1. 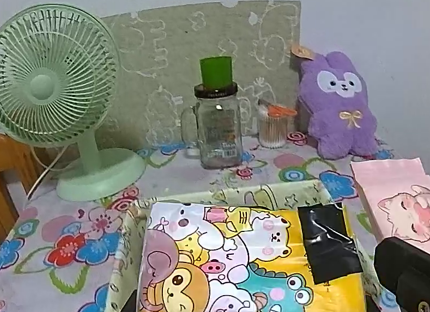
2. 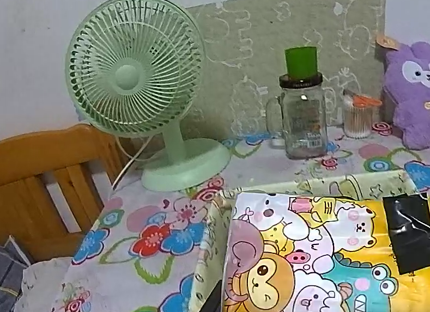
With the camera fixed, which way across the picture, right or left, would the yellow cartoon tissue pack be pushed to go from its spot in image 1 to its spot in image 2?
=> Right.
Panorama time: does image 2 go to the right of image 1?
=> No.
